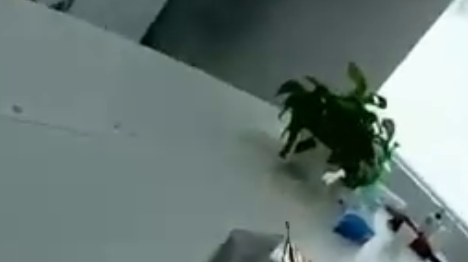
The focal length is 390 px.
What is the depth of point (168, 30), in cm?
372.7
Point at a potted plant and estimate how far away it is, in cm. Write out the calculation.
Pixel: (341, 124)
Edges: (321, 83), (351, 190)
Apparent size = √((351 - 321)² + (190 - 83)²) = 111 px
Physical size ≈ 33.5 cm
Distance from the camera = focal length · physical size / apparent size = 390 · 33.5 / 111 = 117.7 cm
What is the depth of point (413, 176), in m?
2.468
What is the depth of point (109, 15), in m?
2.766
